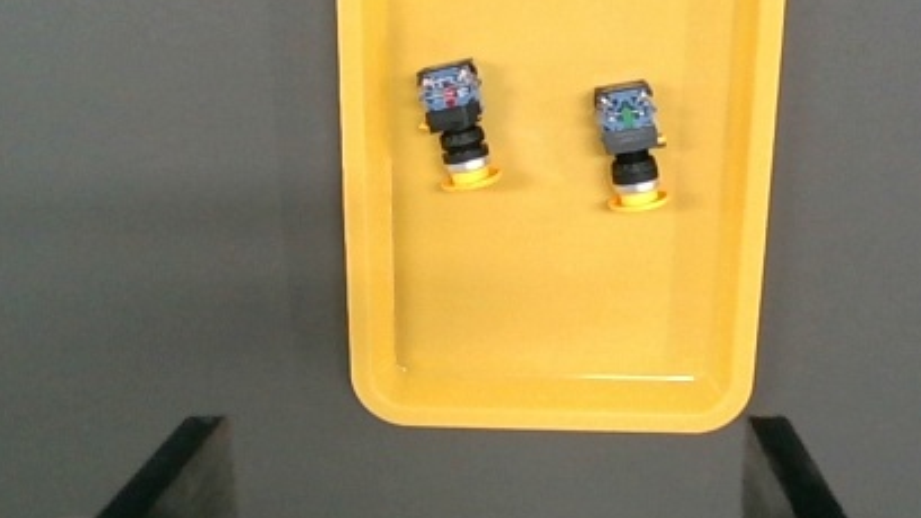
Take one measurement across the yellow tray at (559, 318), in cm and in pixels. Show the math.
Actual size ≈ 26.7 cm
Edge pixels: (342, 167), (770, 178)
Size in the image = √((770 − 342)² + (178 − 167)²) = 428 px
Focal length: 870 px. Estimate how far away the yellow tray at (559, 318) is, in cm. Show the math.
Depth = focal length × actual size ÷ size in the image = 870 × 26.7 ÷ 428 = 54.3 cm
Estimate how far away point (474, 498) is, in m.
0.63
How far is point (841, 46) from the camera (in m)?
0.55
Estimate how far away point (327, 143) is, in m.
0.57
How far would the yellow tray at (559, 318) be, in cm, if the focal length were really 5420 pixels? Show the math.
Depth = focal length × actual size ÷ size in the image = 5420 × 26.7 ÷ 428 = 338.1 cm
